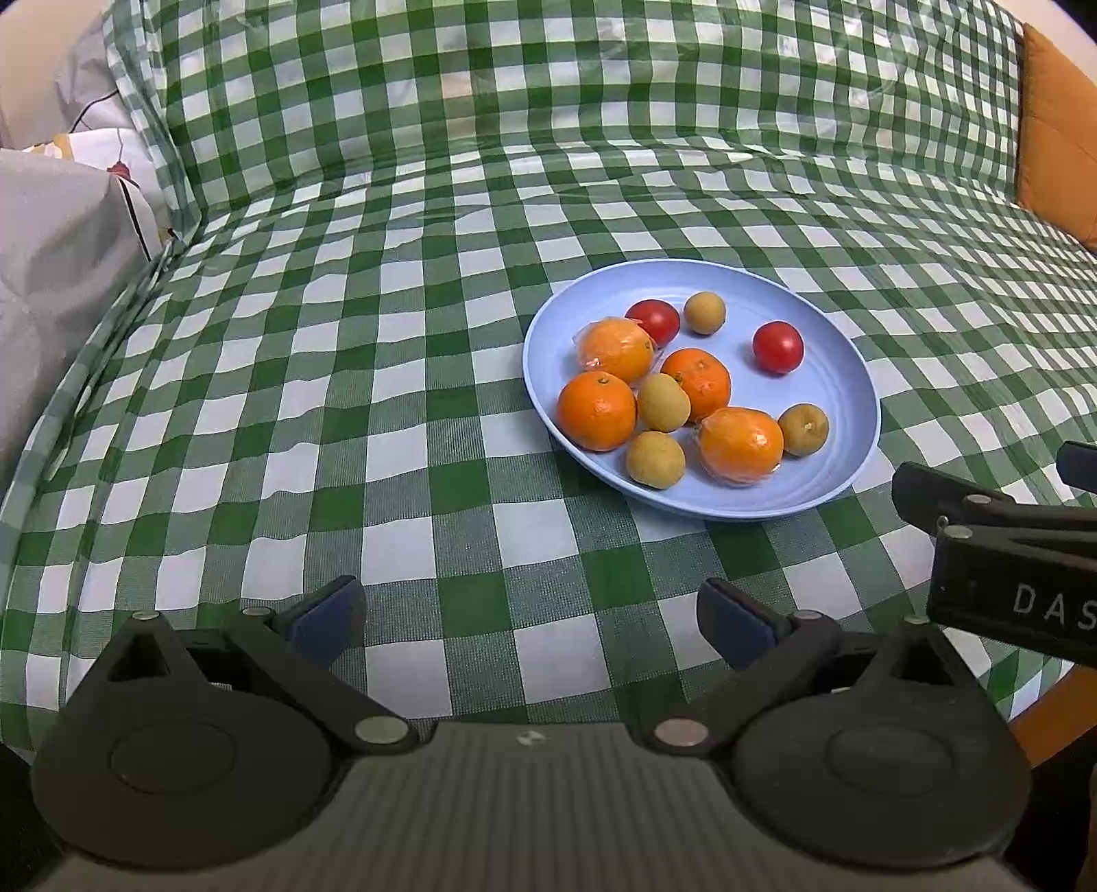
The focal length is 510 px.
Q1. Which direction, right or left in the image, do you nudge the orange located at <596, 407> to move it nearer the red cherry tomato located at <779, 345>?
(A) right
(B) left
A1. A

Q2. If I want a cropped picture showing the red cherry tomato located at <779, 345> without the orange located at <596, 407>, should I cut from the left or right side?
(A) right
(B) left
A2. B

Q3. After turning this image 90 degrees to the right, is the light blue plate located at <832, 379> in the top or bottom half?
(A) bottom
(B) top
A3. A

